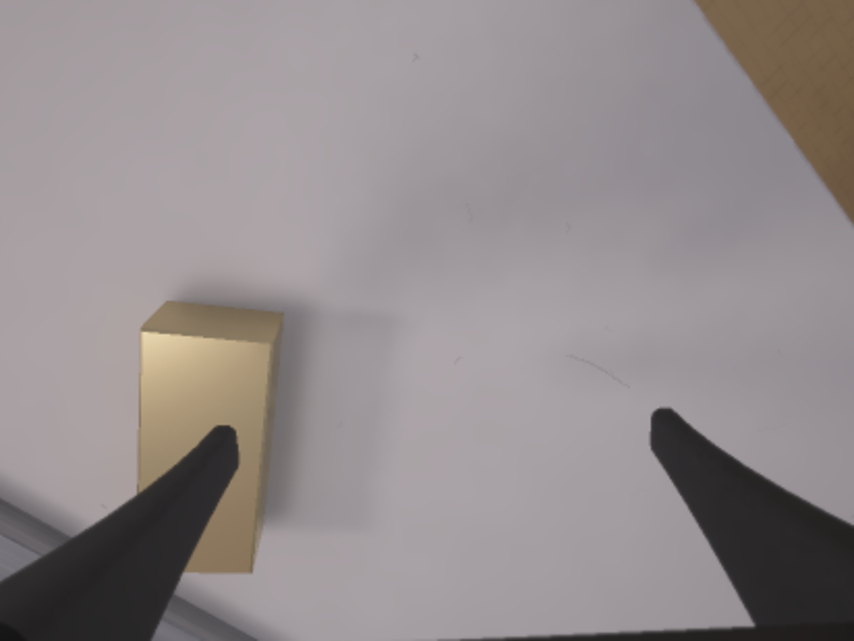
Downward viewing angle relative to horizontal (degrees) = 66
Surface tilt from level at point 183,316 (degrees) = 90
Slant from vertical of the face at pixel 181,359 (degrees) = 90
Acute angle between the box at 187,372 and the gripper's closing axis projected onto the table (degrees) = 78
